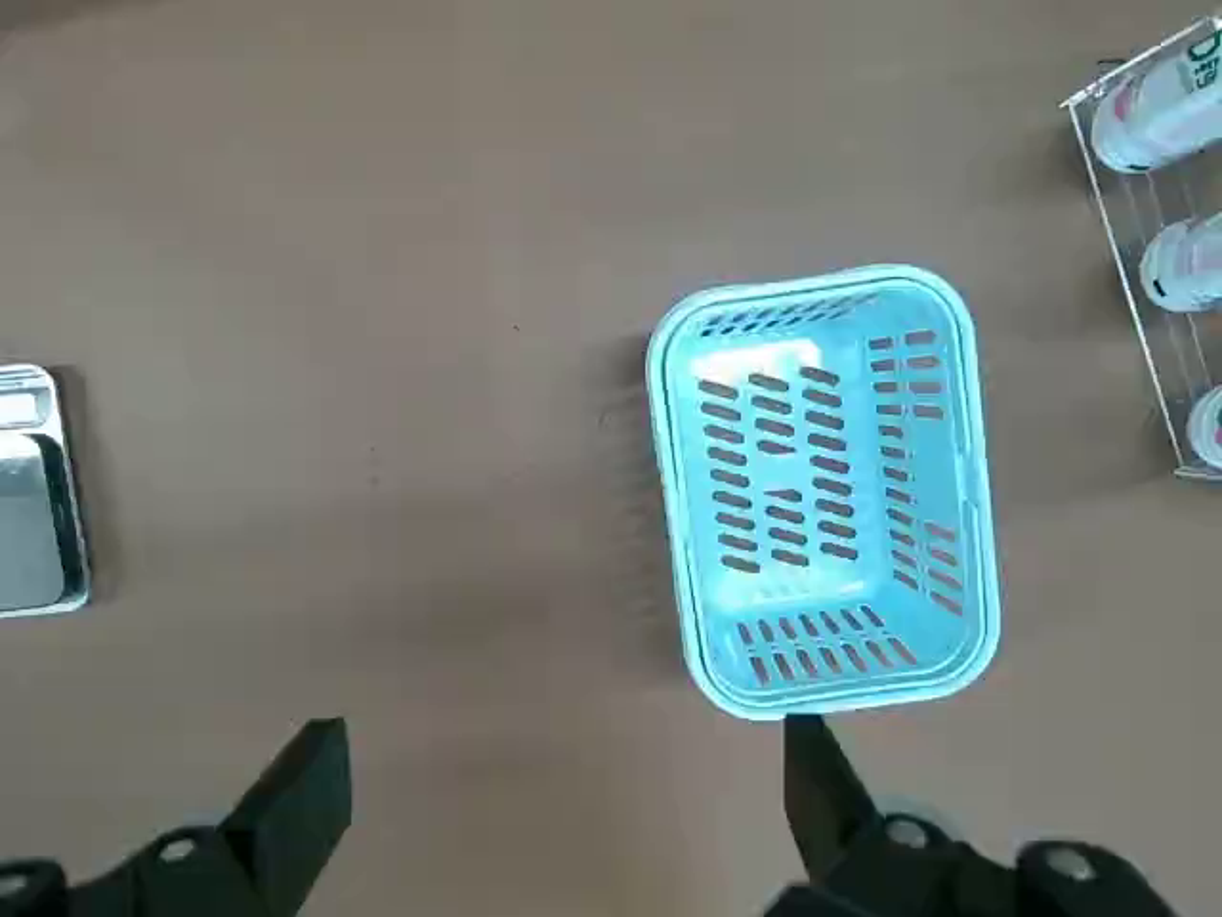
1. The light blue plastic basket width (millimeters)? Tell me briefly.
197 mm
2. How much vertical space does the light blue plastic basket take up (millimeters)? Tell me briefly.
It's 151 mm tall.
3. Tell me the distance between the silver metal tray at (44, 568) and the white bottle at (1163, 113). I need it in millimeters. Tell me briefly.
approx 882 mm
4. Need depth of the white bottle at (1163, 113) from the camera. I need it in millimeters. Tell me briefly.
Roughly 480 mm.
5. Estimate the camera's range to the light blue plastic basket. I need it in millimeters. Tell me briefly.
It's roughly 591 mm from the lens.
